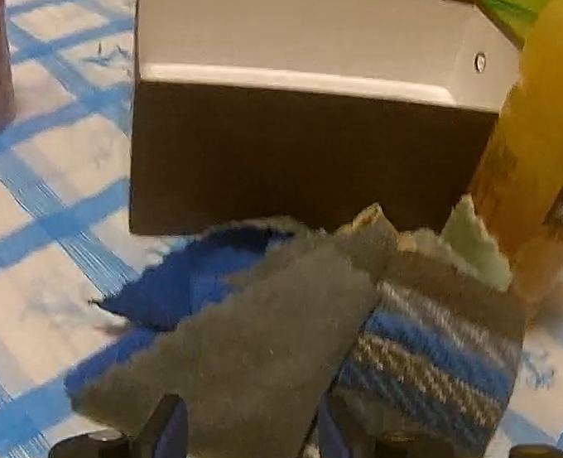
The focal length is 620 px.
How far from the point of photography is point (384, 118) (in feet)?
1.234

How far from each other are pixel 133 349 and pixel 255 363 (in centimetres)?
7.0

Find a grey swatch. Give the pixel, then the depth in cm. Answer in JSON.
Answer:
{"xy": [241, 356], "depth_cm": 30.4}

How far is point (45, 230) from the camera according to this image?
15.72 inches

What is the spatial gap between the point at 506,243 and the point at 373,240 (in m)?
0.087

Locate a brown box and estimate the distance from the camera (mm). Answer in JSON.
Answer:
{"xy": [299, 149], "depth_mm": 383}

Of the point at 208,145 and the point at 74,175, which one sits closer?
the point at 208,145

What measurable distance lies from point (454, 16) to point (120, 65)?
34.3cm

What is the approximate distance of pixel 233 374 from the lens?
0.300m

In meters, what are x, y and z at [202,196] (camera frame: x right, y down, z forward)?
(-0.051, -0.021, 0.399)

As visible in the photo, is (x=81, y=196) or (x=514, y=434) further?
(x=81, y=196)

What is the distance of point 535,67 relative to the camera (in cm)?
32.1

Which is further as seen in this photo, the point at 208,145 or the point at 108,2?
the point at 108,2

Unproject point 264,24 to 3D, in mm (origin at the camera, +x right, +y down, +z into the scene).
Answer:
(-15, -199, 578)

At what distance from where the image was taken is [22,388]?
309 millimetres

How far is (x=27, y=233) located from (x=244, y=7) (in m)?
0.304

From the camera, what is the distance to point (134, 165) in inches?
14.68

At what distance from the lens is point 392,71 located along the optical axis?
2.102ft

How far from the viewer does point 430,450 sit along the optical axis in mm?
95
